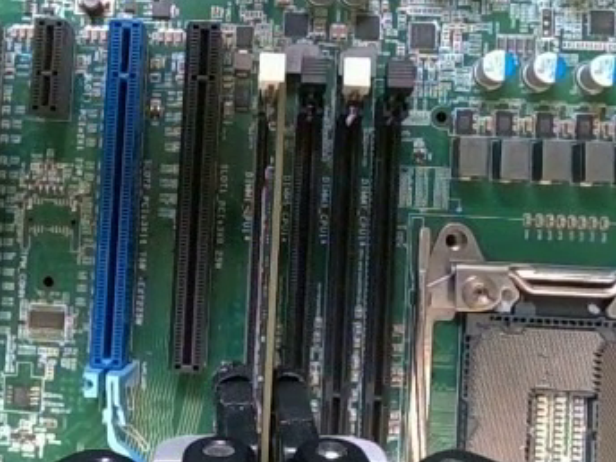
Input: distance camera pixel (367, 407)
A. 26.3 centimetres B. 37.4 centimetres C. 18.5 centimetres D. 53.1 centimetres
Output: C. 18.5 centimetres
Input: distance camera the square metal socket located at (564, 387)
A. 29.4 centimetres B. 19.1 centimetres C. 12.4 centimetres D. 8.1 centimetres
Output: B. 19.1 centimetres
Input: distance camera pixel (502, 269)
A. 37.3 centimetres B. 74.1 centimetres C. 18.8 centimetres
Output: C. 18.8 centimetres
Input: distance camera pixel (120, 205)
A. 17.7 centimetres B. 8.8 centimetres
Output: A. 17.7 centimetres
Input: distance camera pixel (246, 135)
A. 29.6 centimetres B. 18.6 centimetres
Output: B. 18.6 centimetres
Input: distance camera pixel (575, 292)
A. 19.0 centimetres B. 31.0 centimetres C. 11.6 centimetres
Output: A. 19.0 centimetres
